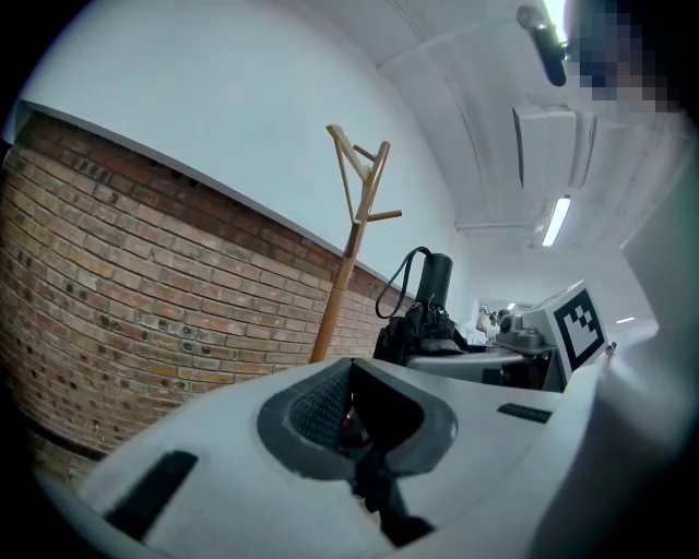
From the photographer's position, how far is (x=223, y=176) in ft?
1.267

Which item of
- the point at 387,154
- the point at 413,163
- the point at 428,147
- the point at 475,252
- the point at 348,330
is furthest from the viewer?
the point at 475,252

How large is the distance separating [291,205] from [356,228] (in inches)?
15.12

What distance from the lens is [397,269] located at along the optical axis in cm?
110.9

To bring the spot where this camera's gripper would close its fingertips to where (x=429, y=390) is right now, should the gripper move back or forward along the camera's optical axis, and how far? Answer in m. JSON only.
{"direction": "back", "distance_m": 0.048}

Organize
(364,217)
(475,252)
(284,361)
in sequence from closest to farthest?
(364,217)
(284,361)
(475,252)

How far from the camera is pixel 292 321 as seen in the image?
75.2cm

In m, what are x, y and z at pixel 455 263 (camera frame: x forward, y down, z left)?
(2.447, -0.244, -1.733)

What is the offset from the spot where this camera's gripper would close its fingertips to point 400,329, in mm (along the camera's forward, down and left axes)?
(46, -3, -41)

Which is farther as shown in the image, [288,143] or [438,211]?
[438,211]

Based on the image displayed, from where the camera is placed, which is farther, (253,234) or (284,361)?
(284,361)

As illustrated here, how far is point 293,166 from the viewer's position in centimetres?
54.2

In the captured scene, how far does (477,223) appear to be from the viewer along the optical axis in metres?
2.164

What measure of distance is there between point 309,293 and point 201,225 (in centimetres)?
55.2

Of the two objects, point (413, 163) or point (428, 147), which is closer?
point (413, 163)

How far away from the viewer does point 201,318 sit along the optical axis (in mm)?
482

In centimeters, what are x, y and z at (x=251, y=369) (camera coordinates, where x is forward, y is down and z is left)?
(61.9, 41.1, 44.6)

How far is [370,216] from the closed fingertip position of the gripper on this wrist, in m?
0.357

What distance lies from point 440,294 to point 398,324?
5.8 cm

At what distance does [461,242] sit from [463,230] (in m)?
0.324

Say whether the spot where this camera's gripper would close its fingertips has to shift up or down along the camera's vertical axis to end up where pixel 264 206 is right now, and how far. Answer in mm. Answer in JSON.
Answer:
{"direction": "up", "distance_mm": 299}

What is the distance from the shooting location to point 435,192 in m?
1.589

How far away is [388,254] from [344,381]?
0.983 m

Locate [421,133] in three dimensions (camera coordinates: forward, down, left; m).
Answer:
(1.330, -1.536, -0.741)

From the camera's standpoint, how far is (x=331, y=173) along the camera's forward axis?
2.181 ft

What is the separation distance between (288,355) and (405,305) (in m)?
1.137

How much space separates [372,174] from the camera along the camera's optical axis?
423 mm
